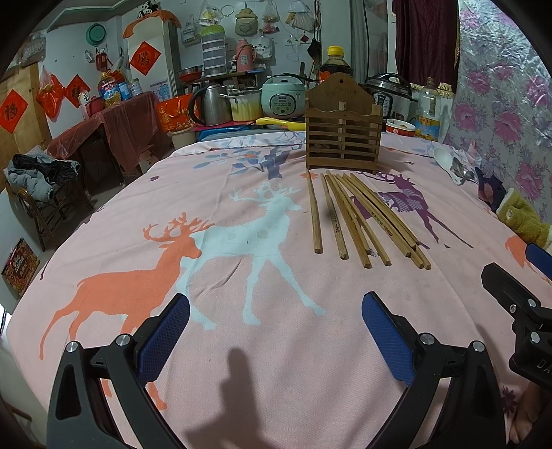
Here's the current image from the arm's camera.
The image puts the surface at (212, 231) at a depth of 24 cm.
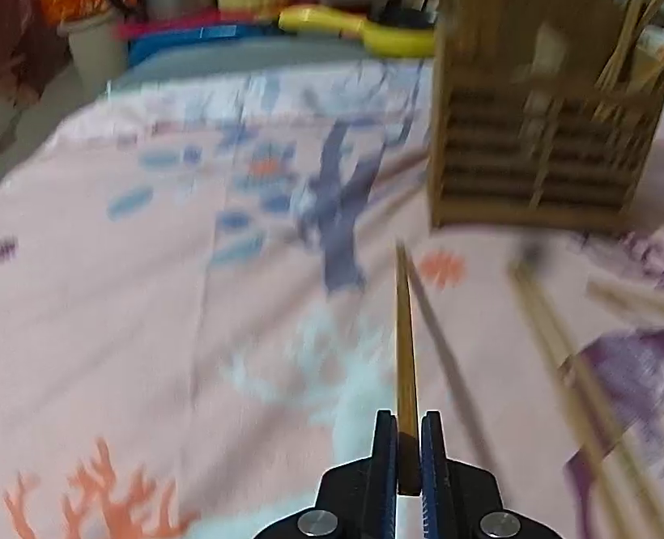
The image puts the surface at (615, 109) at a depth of 26 cm.
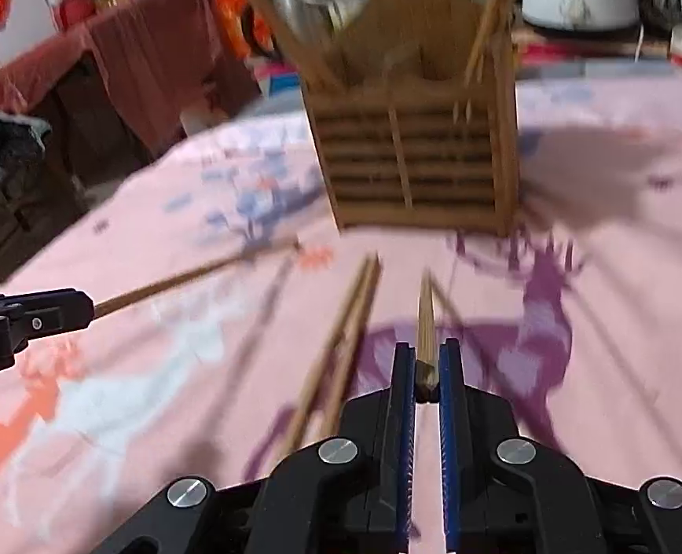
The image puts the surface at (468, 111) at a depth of 29 cm.
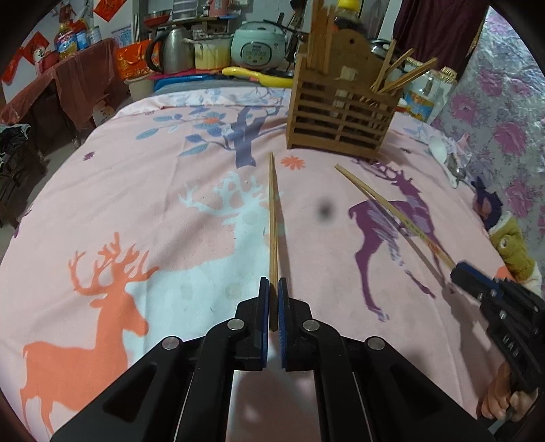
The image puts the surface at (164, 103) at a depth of 36 cm.
